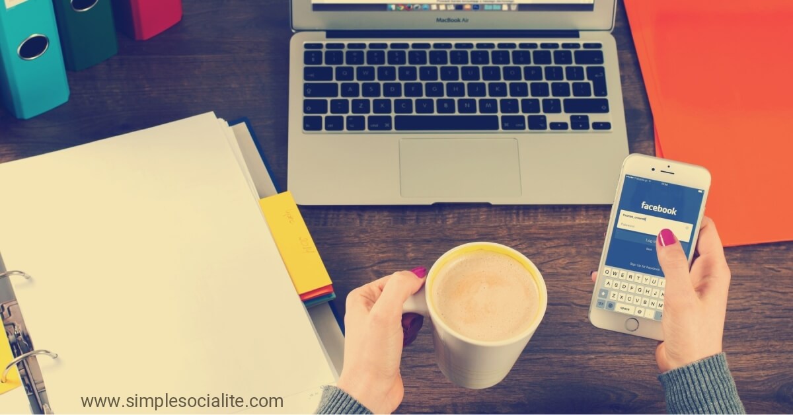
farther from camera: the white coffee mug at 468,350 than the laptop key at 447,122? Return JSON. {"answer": false}
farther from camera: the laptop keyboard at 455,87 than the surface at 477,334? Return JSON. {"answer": true}
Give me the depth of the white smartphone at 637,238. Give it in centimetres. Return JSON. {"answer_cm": 95.1}
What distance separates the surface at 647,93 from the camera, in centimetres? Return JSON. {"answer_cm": 106.8}
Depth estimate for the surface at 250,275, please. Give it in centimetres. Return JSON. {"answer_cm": 93.2}
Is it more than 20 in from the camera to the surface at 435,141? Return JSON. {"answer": true}
